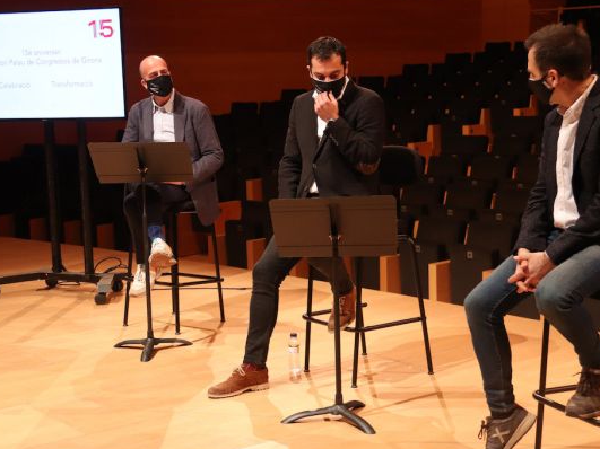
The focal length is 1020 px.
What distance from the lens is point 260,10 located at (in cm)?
1024

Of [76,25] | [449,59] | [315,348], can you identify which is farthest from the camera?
[449,59]

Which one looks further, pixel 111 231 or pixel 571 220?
pixel 111 231

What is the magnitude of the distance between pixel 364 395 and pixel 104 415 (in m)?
0.86

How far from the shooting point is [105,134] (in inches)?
361

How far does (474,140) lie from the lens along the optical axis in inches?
258

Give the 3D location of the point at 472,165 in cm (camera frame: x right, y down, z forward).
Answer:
(100, -34, 591)

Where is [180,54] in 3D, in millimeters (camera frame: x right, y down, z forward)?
(-1135, -1612, 9645)

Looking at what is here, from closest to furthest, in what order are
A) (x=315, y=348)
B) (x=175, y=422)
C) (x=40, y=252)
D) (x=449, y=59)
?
(x=175, y=422)
(x=315, y=348)
(x=40, y=252)
(x=449, y=59)

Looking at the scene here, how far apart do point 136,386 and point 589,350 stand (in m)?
1.69

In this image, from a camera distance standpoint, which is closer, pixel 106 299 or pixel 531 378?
pixel 531 378

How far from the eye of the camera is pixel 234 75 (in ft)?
33.0

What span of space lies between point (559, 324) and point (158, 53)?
24.7 ft

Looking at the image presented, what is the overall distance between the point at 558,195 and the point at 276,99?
7890 millimetres

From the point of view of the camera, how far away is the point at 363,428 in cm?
303

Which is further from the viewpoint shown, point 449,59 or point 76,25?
point 449,59

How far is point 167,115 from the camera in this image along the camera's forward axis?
173 inches

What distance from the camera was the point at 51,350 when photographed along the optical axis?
4.12 meters

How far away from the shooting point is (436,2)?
1158 centimetres

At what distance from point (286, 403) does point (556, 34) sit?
4.94ft

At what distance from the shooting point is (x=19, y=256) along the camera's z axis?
6188 mm

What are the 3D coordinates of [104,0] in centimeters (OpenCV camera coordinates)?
(-176, -202, 916)

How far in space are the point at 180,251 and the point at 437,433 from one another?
3.73m
